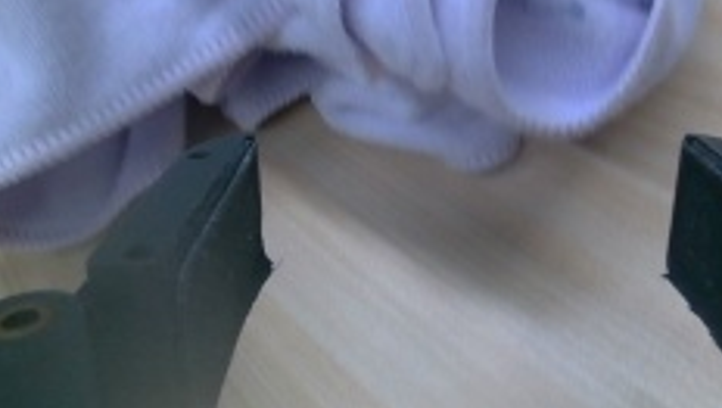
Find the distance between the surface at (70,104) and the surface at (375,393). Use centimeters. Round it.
10
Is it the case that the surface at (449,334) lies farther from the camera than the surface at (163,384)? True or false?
true
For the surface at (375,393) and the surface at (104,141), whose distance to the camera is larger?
surface at (104,141)
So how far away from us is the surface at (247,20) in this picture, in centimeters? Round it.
17
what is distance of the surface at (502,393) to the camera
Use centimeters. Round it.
15
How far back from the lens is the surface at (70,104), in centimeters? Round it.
17
